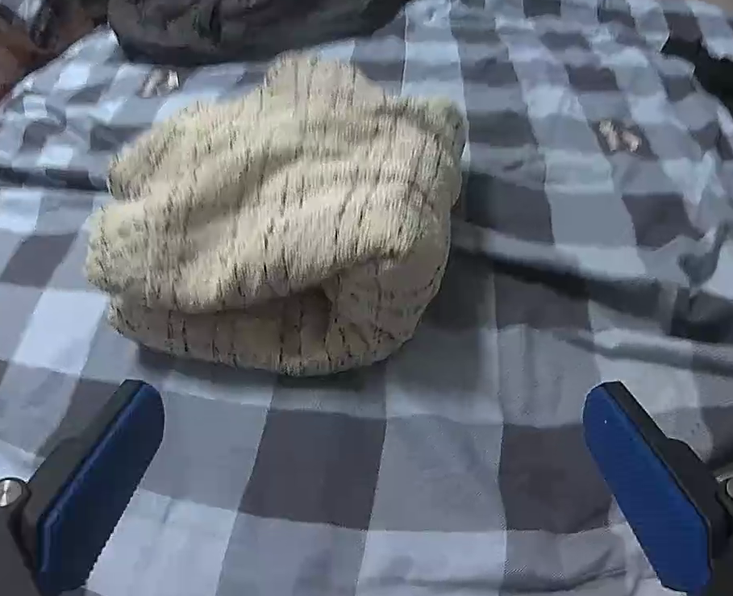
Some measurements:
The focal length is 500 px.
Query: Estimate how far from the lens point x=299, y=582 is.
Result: 0.243 m, roughly.
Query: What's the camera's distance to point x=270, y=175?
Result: 0.356 m, roughly.
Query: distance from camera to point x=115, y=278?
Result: The depth is 0.325 m.
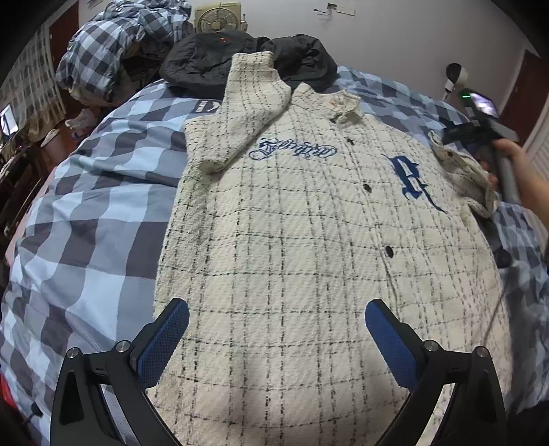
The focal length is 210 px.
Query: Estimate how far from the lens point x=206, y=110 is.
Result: 0.398 m, roughly.
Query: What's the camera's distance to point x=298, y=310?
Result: 0.185 m, roughly.
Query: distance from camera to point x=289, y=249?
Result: The depth is 0.217 m.
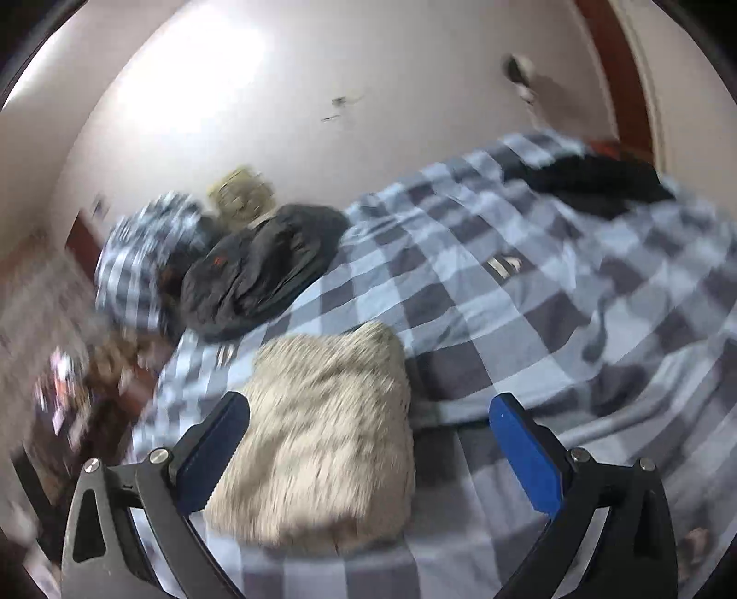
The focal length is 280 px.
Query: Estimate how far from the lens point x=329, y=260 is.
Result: 0.778 m, roughly.
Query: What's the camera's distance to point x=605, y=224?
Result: 0.422 m, roughly.
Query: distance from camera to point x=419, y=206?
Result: The depth is 0.820 m.
